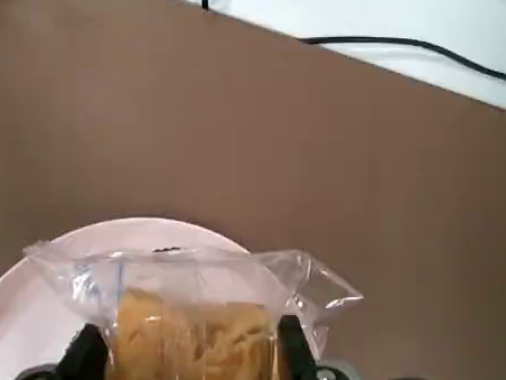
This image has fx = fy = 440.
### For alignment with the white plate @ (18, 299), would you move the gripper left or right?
left

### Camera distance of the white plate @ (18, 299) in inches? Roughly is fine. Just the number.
9

